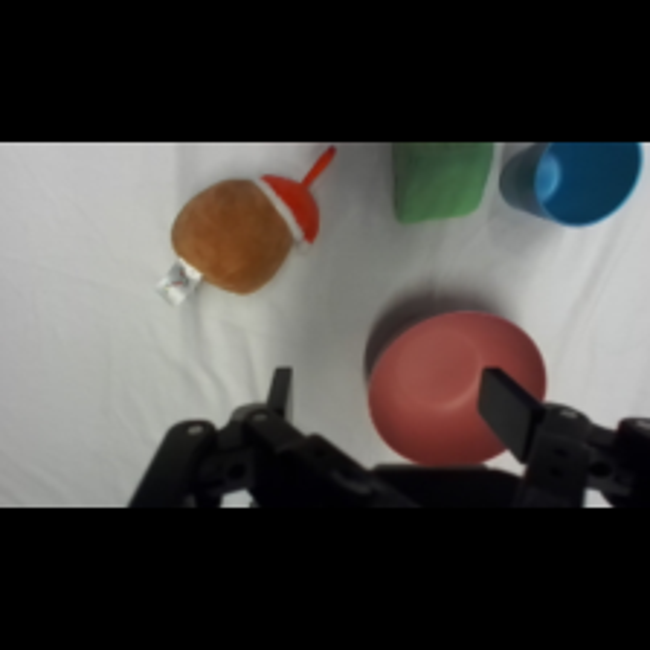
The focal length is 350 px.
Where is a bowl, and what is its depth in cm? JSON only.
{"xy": [454, 384], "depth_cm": 41.2}
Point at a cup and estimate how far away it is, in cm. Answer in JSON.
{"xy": [576, 178], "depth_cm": 32.5}
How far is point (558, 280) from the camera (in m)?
0.380
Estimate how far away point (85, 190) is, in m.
0.356
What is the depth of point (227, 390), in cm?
42.7
